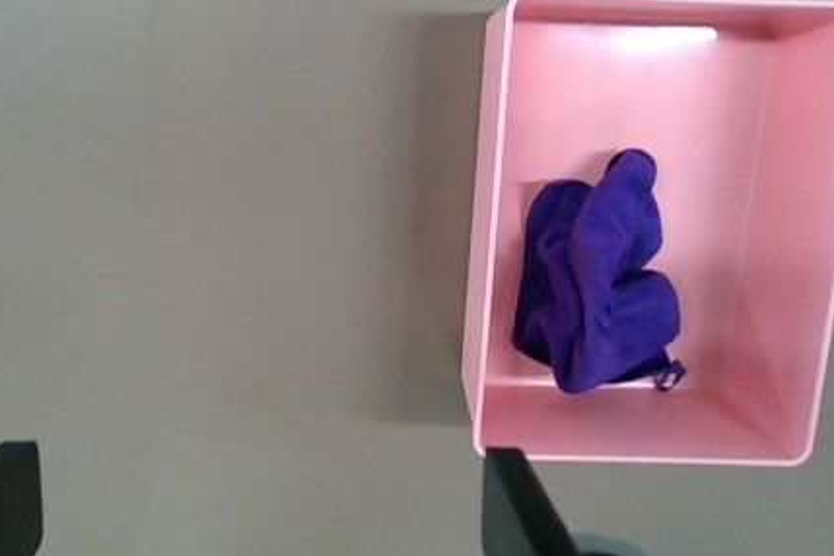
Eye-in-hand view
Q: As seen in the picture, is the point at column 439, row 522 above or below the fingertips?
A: below
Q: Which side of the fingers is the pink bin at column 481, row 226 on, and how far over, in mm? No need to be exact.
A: 133 millimetres right
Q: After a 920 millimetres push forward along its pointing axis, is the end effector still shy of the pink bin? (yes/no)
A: no
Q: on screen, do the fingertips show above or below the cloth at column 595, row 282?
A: below
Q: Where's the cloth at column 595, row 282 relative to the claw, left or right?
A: right
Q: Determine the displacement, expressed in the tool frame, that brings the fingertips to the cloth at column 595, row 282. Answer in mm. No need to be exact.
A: 211 millimetres right, 50 millimetres down, 367 millimetres forward
